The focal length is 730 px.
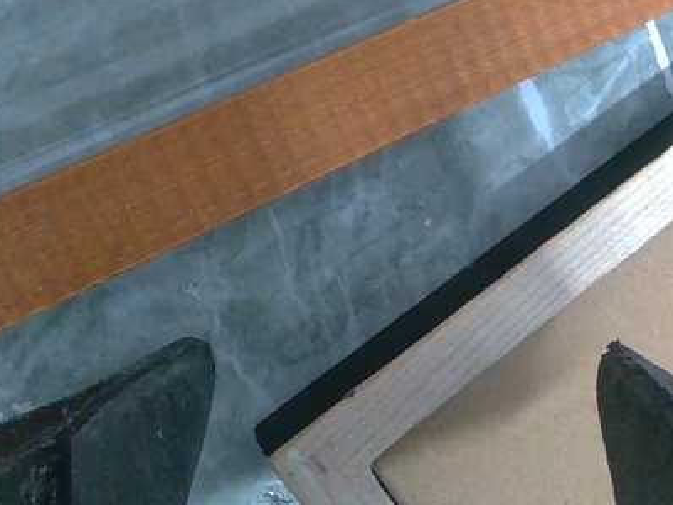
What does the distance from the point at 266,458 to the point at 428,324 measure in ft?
0.151

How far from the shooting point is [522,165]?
168 mm

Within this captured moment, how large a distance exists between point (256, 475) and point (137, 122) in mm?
78

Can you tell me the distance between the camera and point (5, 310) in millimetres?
131

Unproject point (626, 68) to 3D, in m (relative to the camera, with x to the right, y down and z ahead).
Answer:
(0.072, -0.046, 0.173)

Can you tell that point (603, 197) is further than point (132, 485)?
Yes

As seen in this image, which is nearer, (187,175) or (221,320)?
(187,175)

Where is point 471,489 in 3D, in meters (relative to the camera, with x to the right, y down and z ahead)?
(0.033, 0.057, 0.172)

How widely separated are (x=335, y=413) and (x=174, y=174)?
0.056m

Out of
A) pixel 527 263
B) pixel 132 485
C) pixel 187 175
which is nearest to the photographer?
pixel 132 485

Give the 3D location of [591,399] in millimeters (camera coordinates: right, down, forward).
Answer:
(65, 37, 177)

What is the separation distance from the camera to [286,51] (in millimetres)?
154

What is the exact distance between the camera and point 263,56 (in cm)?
15.3

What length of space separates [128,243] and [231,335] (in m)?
0.034

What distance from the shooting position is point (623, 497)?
0.396 feet

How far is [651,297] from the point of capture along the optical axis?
0.177 metres

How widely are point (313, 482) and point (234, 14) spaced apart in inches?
3.79

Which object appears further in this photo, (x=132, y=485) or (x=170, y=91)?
(x=170, y=91)

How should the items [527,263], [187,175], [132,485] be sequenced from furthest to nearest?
[527,263] → [187,175] → [132,485]

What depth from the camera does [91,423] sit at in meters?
0.101

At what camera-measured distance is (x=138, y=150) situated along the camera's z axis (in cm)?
13.2

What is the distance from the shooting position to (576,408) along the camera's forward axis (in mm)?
176
